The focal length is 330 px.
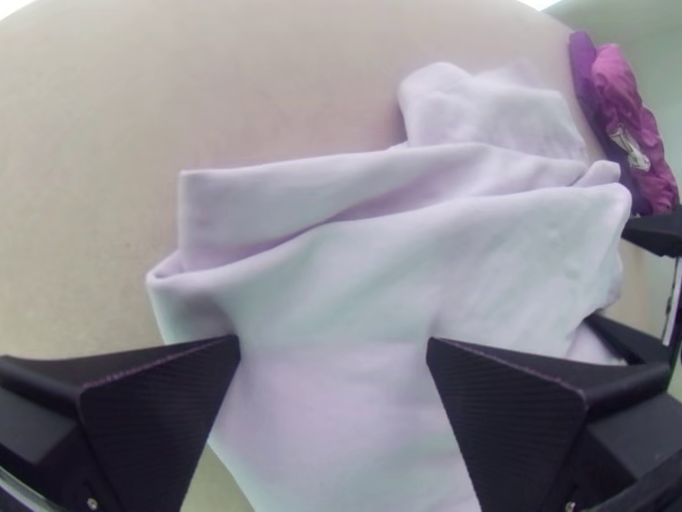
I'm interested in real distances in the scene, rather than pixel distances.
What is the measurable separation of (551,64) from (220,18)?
36.2 centimetres

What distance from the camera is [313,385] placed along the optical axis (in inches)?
4.45

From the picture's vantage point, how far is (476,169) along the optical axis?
5.38 inches

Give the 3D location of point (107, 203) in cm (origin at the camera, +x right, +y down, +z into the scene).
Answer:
(-9.1, -2.1, 10.3)

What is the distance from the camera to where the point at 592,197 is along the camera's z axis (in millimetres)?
163

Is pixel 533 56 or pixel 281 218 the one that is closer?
pixel 281 218

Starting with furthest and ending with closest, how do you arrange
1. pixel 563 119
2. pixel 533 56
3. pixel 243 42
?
pixel 533 56 → pixel 563 119 → pixel 243 42

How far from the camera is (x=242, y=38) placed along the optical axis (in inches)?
5.06

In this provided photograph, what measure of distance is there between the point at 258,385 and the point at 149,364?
5.5 cm

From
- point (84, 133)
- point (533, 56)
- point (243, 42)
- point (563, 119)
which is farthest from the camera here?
point (533, 56)

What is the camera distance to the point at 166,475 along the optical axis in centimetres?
5.8

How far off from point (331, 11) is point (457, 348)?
0.183 meters

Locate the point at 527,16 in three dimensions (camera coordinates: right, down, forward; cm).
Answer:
(23.2, -29.6, 27.2)

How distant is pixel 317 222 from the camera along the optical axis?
0.119 metres

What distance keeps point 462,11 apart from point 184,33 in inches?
8.83

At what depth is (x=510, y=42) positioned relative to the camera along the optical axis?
0.772 ft

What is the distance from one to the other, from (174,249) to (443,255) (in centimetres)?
10.4

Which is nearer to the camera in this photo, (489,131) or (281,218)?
(281,218)

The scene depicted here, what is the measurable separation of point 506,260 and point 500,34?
0.798 feet

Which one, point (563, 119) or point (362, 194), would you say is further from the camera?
point (563, 119)

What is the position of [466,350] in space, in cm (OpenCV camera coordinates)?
(3.5, 2.6, 8.4)

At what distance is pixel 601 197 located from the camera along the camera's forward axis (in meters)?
0.167

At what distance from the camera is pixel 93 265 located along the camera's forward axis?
99 millimetres
